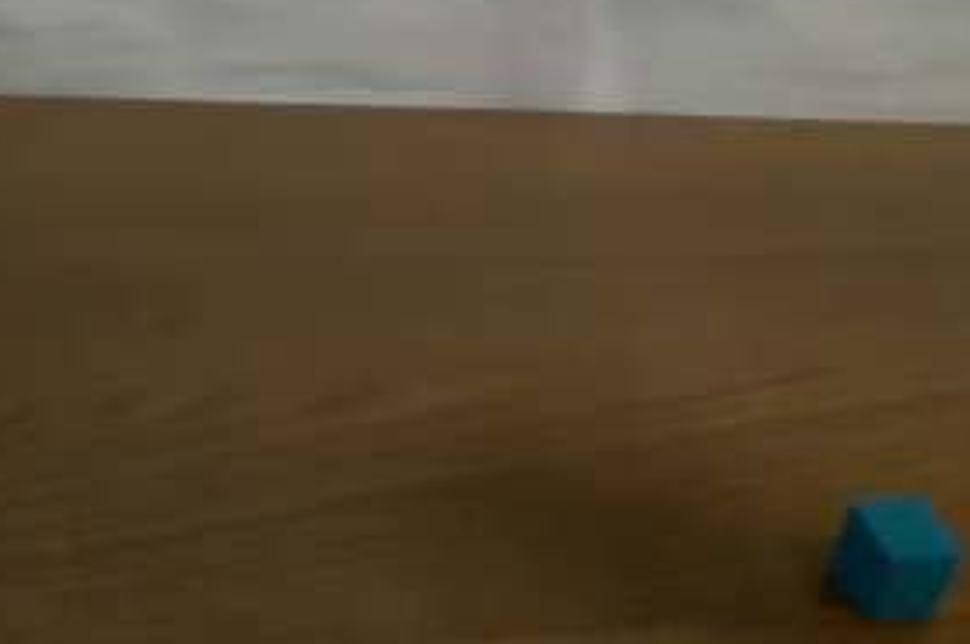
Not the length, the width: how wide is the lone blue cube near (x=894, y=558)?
0.039 m
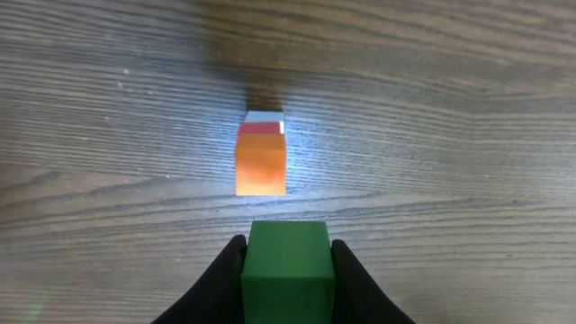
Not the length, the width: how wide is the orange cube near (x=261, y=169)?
0.025 m
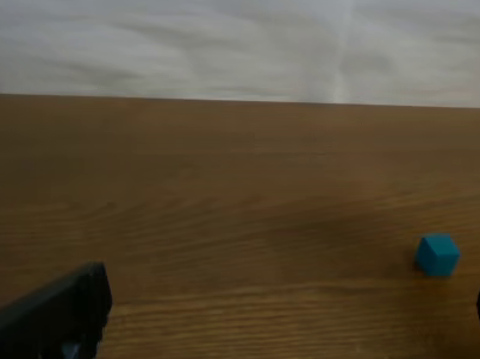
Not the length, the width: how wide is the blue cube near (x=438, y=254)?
0.039 m
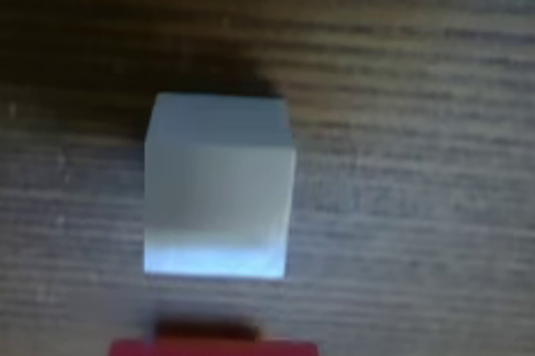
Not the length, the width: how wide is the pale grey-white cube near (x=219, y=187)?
0.025 m
